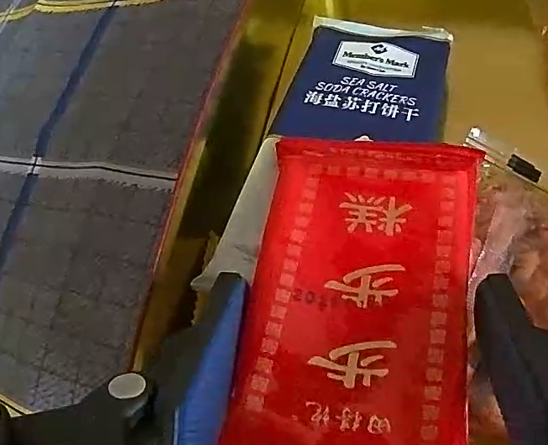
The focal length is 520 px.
Depth ordering question: point (66,327) in front of point (417,192) relative to the camera? Write 1 for yes and 0 for no.
0

How much greater is the camera distance to point (138,49) than to point (186,171), in cm? Roughly is fine. Tell me briefly.
That's about 10 centimeters.

By how much does the camera's distance to point (64,330) exceed its distance to point (545,180), in cm? Roughly is fine. Tell me briefly.
That's about 3 centimeters.

the camera and point (33,434) less than 10 centimeters apart? Write 1 for yes and 0 for no.
1

Distance, point (186,171) to point (138,49), in cm? Roughly is fine. Tell me briefly.
That's roughly 13 centimeters.

